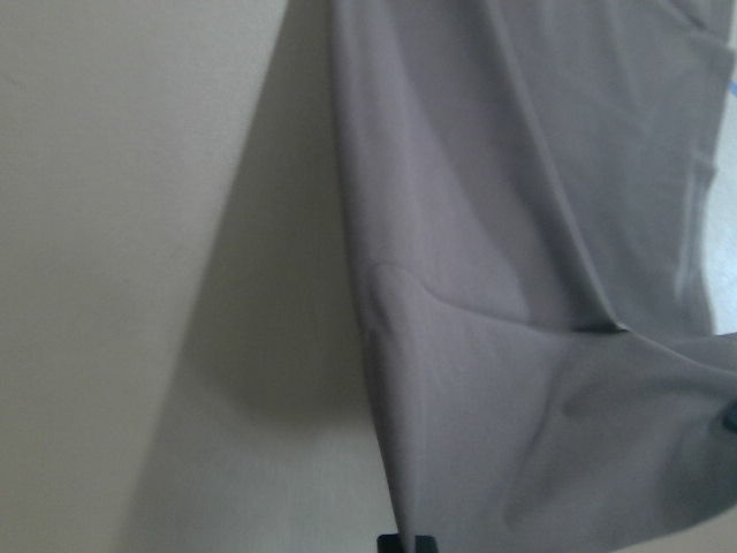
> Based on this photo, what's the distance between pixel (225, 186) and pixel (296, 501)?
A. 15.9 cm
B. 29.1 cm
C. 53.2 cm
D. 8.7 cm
A
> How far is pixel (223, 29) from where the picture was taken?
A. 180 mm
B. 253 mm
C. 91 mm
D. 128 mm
B
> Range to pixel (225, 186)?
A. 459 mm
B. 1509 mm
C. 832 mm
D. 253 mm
D
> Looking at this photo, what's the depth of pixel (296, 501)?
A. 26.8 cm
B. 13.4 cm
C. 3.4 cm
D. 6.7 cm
A
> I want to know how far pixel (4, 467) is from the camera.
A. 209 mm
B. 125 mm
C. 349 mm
A
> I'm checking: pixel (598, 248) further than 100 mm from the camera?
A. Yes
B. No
A
